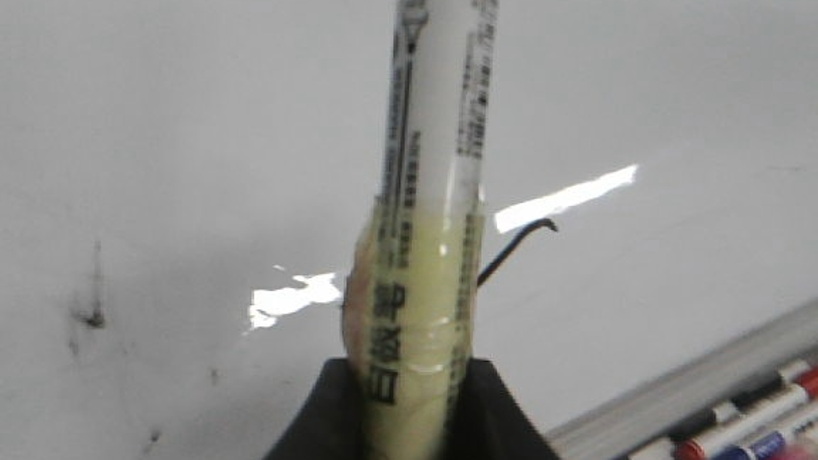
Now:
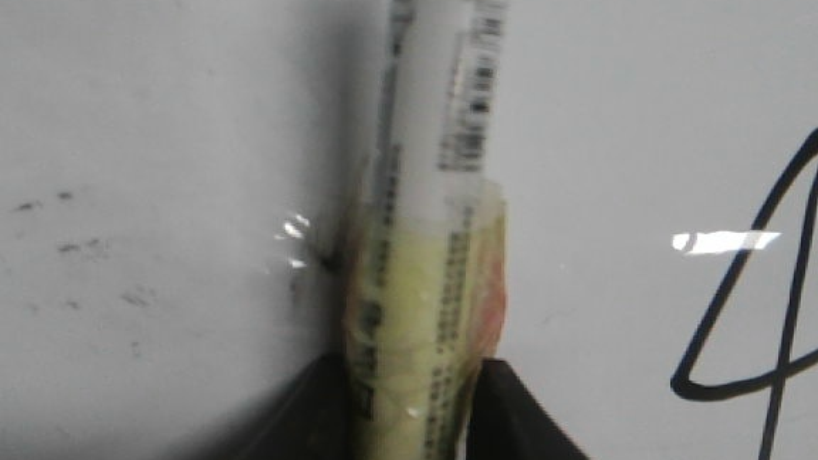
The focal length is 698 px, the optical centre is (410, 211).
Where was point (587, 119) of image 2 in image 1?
[257, 171]
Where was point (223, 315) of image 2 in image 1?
[25, 379]
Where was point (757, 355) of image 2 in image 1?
hidden
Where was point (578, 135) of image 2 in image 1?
[254, 183]
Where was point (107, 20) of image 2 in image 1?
out of view
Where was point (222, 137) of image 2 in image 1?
out of view
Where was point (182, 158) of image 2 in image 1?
out of view
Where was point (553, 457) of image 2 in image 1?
on the gripper
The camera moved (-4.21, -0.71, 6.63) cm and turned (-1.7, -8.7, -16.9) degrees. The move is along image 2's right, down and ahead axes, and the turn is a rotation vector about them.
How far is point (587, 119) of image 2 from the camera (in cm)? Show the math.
Same point in image 1: (257, 171)
Lens distortion: small
Without the rotation = (257, 171) rotated by (1.7, 8.7, 16.9) degrees = (384, 125)
Parallax in x = 384 - 587 = -203 px
Pixels from centre = 384 - 410 = -26 px
Depth = (focal length · move right - pixels from centre · move ahead) / parallax = (698 · (-4.21) - (-26) · 6.63) / (-203) = (-2938.58 - (-172.38)) / (-203) = -2766.2 / (-203) = 13.6 cm
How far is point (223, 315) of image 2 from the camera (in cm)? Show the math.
Same point in image 1: (25, 379)
Lens distortion: small
Without the rotation = (25, 379) rotated by (1.7, 8.7, 16.9) degrees = (127, 251)
Parallax in x = 127 - 223 = -96 px
Pixels from centre = 127 - 410 = -283 px
Depth = (focal length · move right - pixels from centre · move ahead) / parallax = (698 · (-4.21) - (-283) · 6.63) / (-96) = (-2938.58 - (-1876.29)) / (-96) = -1062.29 / (-96) = 11.1 cm
